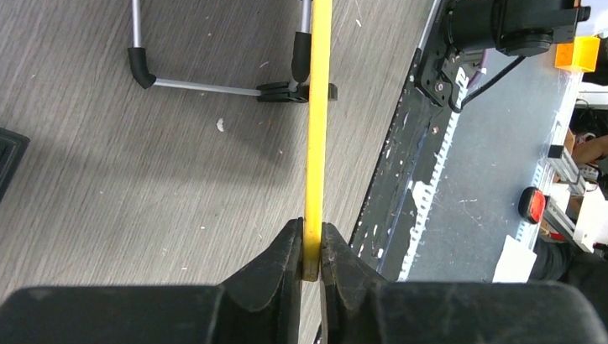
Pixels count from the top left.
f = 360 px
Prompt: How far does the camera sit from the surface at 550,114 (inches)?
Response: It's roughly 29.2 in from the lens.

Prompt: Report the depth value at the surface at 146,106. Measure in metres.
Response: About 0.256 m.

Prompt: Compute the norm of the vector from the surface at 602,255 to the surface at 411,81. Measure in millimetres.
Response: Straight line: 945 mm.

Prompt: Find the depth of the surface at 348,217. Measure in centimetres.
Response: It's roughly 39.8 cm from the lens.

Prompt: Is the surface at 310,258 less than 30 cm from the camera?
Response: yes

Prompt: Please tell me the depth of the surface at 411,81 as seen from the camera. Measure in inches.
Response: That's 17.2 in.

